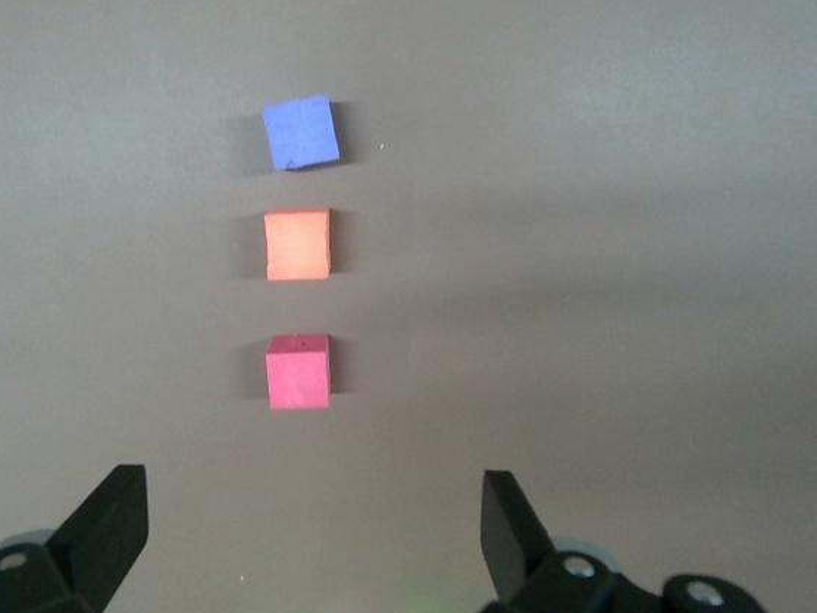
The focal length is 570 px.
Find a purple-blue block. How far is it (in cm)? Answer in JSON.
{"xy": [299, 125], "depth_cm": 52.0}
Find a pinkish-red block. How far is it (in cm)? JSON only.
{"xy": [296, 357], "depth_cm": 56.9}
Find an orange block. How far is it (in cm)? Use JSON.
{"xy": [296, 232], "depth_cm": 54.3}
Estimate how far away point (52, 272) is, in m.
0.605
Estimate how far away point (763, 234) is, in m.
0.603
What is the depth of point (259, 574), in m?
0.684
